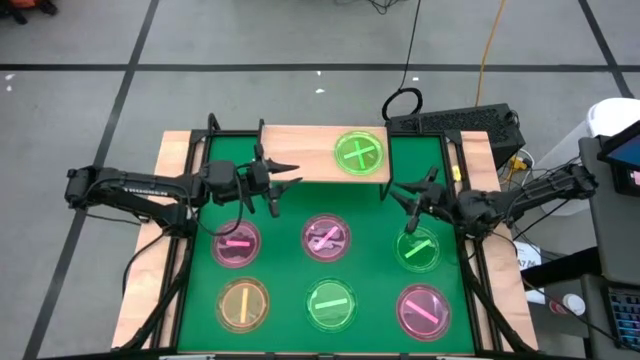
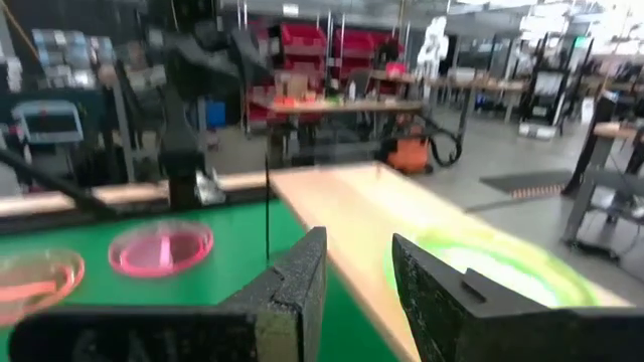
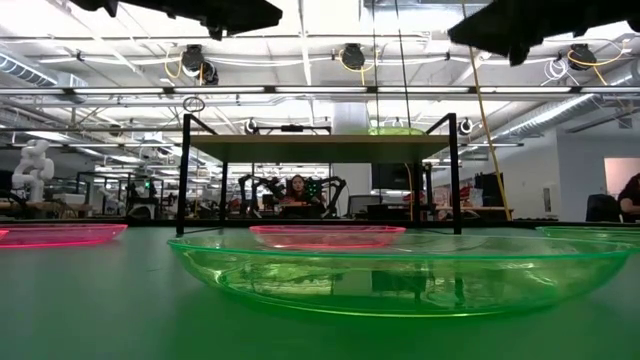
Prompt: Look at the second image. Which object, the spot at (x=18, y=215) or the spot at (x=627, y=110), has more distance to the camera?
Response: spot at (x=627, y=110)

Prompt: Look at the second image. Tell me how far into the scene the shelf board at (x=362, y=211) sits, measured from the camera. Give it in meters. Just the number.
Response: 0.39

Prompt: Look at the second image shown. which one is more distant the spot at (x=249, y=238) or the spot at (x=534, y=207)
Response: spot at (x=534, y=207)

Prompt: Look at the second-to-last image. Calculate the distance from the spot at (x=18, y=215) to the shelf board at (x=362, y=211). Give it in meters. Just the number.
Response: 0.64

